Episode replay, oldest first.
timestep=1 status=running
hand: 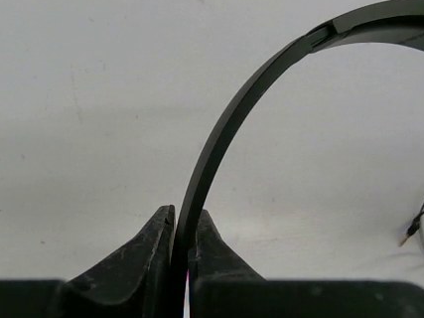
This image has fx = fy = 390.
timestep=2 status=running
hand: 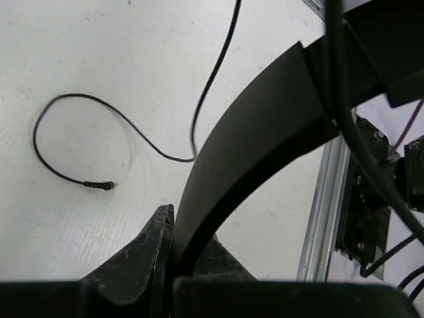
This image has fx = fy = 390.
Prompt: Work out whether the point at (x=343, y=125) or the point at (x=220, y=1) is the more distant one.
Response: the point at (x=220, y=1)

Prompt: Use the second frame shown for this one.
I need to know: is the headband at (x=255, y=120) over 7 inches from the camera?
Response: no

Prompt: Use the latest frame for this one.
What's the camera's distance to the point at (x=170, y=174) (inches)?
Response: 14.8 inches

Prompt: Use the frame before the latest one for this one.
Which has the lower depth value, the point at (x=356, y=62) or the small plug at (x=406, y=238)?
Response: the small plug at (x=406, y=238)

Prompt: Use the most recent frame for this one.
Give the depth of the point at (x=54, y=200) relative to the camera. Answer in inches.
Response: 12.1 inches

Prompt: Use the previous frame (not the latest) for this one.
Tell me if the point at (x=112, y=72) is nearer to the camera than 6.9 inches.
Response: no

